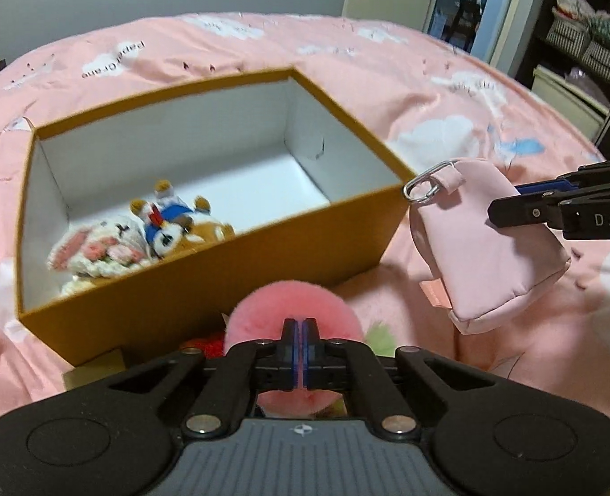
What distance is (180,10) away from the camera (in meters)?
1.456

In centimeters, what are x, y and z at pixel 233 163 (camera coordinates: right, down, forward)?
(-8.6, -10.2, 38.7)

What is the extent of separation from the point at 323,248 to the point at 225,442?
0.187 metres

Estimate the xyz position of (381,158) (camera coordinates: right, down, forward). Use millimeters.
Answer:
(68, -79, 283)

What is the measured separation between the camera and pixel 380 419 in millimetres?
60

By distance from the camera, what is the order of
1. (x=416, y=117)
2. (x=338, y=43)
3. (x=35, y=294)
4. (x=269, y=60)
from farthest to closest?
(x=338, y=43) → (x=269, y=60) → (x=416, y=117) → (x=35, y=294)

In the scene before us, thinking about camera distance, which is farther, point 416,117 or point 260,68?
point 260,68

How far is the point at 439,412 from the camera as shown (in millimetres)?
63

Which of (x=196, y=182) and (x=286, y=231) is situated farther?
(x=196, y=182)

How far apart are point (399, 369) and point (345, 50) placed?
2.975ft

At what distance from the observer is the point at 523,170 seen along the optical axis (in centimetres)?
33.2

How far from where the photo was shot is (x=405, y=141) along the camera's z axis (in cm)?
43.6

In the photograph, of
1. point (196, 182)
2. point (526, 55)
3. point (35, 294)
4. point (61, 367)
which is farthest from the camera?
point (526, 55)

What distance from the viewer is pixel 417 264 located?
31.7 centimetres

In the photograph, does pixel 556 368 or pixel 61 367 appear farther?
pixel 61 367

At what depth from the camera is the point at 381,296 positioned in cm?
28.8

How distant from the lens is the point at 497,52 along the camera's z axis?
1.636 meters

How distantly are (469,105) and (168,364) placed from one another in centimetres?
53.3

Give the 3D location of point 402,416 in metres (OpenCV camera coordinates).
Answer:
(0.020, 0.035, 0.061)

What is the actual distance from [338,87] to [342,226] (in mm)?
304

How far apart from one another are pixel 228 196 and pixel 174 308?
0.185 m

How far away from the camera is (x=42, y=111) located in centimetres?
41.6

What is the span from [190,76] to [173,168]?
0.303 m
